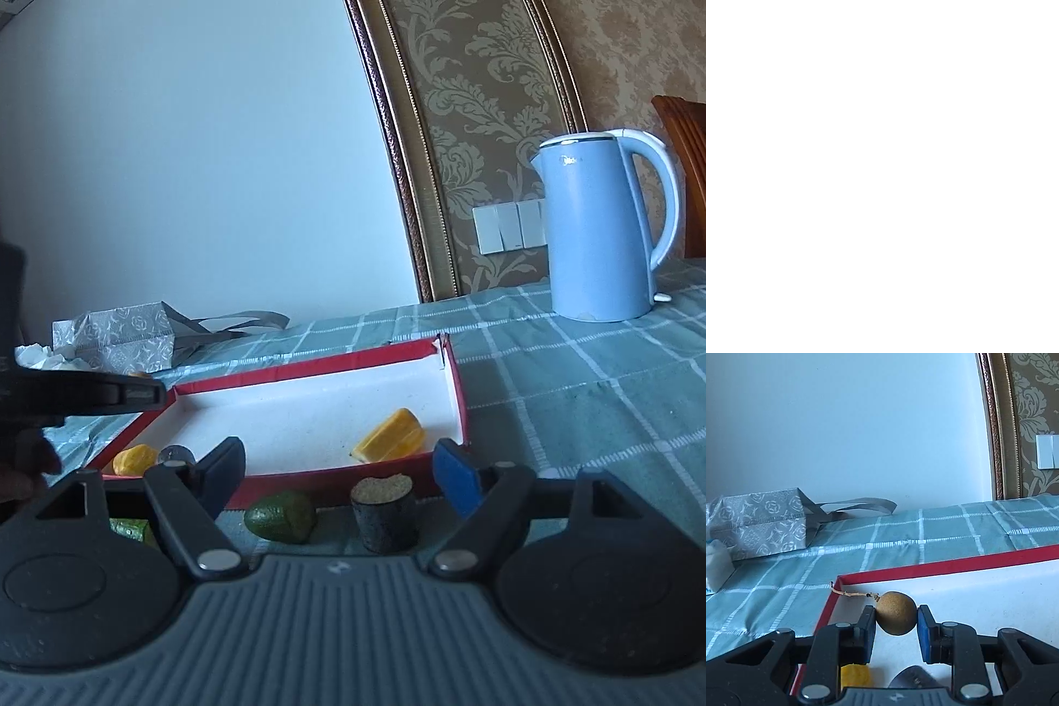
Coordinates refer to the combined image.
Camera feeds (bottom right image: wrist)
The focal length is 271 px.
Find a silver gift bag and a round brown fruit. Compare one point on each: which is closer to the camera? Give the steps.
Silver gift bag: pixel (754, 524), depth ≈ 48.7 cm
Round brown fruit: pixel (895, 608), depth ≈ 13.8 cm
Depths: 13.8 < 48.7
Closer: round brown fruit
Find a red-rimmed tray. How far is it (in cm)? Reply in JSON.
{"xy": [956, 564], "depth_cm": 31.3}
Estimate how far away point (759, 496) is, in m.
0.464
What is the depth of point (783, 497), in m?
0.467
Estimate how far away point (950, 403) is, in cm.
61.5
